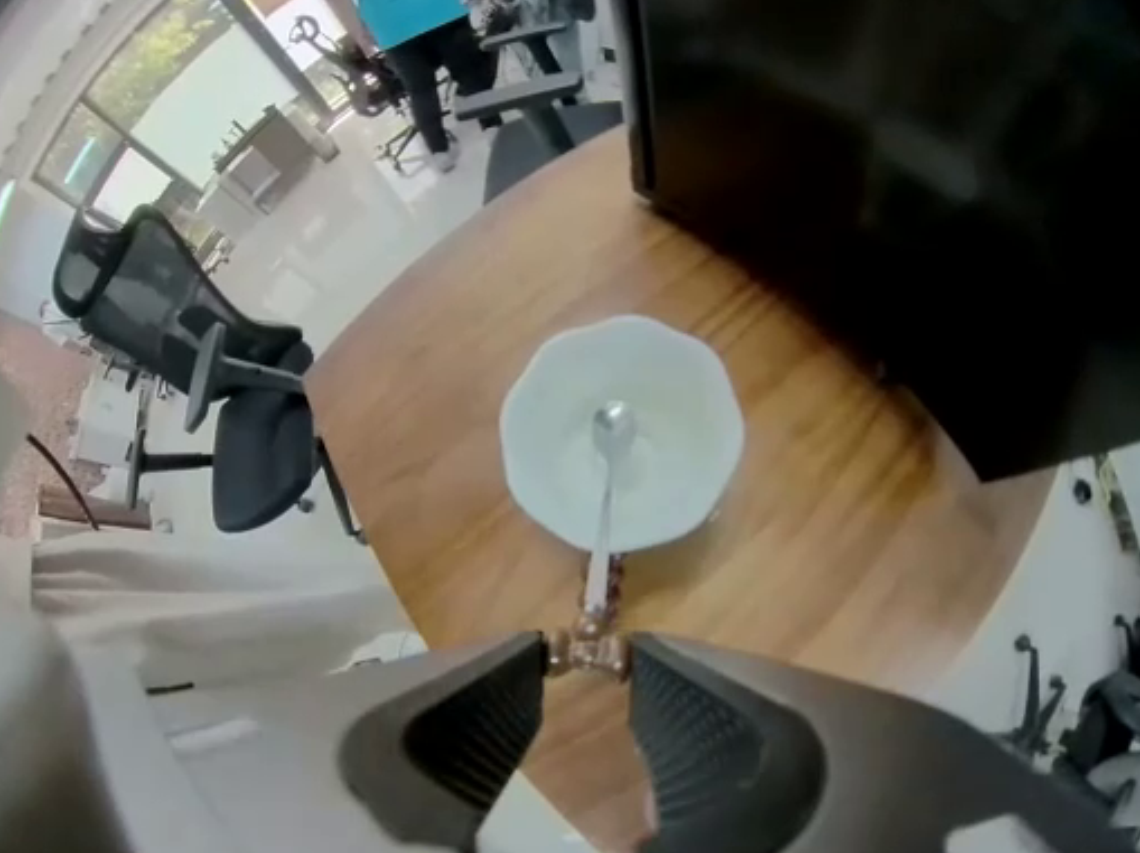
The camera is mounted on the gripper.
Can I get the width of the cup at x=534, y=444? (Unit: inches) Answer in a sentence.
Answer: The cup at x=534, y=444 measures 4.0 in across.
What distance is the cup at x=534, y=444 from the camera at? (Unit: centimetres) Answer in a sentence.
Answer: From the lens, the cup at x=534, y=444 is about 15.0 cm away.
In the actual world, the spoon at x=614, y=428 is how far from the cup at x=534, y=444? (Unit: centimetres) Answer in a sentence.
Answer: The real-world distance between the spoon at x=614, y=428 and the cup at x=534, y=444 is approximately 3.7 cm.
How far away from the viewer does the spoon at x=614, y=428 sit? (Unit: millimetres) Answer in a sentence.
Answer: The estimated depth of the spoon at x=614, y=428 from the camera is 146 mm.
